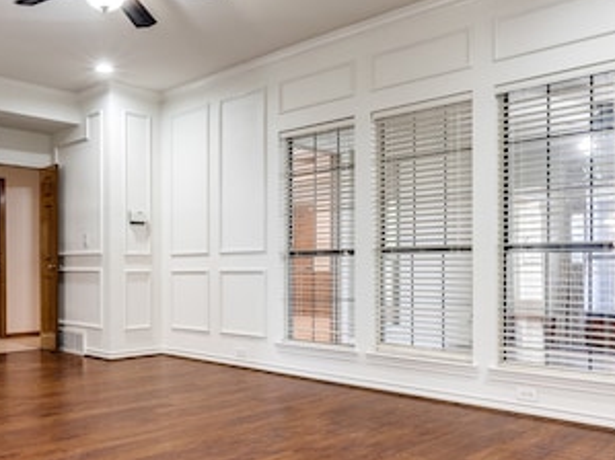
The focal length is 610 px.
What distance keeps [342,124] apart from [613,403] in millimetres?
2894

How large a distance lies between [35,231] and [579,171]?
7.05m

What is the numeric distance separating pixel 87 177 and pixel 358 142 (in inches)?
128

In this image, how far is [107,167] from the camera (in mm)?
6439

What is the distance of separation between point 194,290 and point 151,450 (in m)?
3.43

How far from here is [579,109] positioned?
4129 mm

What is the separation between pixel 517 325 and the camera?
4.29 meters

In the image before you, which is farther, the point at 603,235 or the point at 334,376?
the point at 334,376

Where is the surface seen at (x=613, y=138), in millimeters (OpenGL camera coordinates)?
(1850, 546, -3974)

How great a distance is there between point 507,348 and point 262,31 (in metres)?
3.19

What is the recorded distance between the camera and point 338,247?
5.32m

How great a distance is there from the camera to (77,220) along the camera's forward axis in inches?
268

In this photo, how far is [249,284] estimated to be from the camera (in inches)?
234

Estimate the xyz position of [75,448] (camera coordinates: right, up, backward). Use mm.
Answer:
(-1231, -1159, -3074)

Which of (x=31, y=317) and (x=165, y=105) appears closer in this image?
(x=165, y=105)

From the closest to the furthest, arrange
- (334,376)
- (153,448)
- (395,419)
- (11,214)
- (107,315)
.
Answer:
(153,448)
(395,419)
(334,376)
(107,315)
(11,214)

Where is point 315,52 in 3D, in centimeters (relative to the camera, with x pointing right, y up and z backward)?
(5, 155, -553)

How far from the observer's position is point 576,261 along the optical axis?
4.05 metres

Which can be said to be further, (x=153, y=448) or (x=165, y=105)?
(x=165, y=105)

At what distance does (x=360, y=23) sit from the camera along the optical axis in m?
5.15

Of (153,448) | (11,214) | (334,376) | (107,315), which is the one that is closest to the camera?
(153,448)

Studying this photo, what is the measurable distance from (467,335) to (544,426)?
2.72 feet

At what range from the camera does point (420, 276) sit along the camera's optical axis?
4781 millimetres
